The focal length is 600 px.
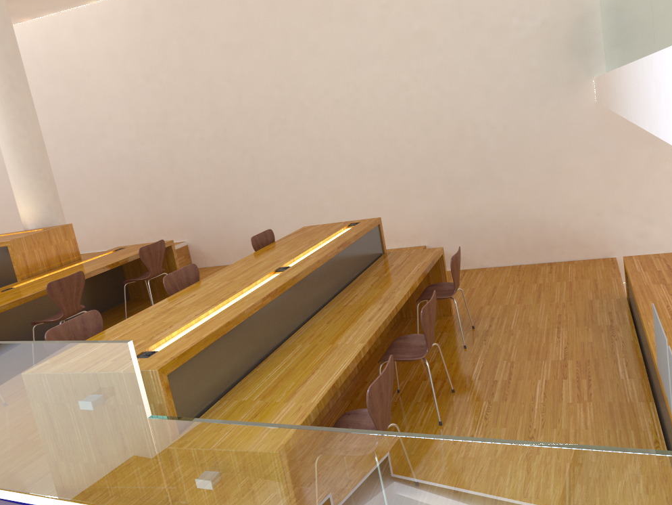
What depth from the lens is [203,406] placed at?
273 cm

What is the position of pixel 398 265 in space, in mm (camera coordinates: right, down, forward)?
(499, 100, 4785)

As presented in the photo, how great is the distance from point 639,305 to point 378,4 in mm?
4098

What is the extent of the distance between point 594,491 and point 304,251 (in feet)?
9.70

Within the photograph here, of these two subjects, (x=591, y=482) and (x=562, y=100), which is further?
(x=562, y=100)

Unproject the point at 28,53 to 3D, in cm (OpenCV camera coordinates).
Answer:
(-411, -266, 800)

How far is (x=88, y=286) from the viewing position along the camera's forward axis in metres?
6.19

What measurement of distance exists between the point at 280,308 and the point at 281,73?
409 cm

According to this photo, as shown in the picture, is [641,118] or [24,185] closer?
[641,118]

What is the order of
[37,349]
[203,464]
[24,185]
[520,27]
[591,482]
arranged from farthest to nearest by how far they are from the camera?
[24,185], [520,27], [37,349], [203,464], [591,482]

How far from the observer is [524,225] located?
6274mm

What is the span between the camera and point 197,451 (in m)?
2.29

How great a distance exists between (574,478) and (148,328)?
2.17 m

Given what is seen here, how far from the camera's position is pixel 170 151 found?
7599 mm

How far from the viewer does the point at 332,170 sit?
22.6 feet

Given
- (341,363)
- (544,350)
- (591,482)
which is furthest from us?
(544,350)

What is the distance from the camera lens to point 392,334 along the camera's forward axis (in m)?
5.03

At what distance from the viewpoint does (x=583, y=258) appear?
6.14m

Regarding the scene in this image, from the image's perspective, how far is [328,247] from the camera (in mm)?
4363

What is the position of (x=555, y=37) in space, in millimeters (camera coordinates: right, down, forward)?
(2099, -2054, 5733)

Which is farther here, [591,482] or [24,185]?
[24,185]

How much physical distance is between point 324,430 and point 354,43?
5253 millimetres

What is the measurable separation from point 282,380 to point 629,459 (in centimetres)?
168
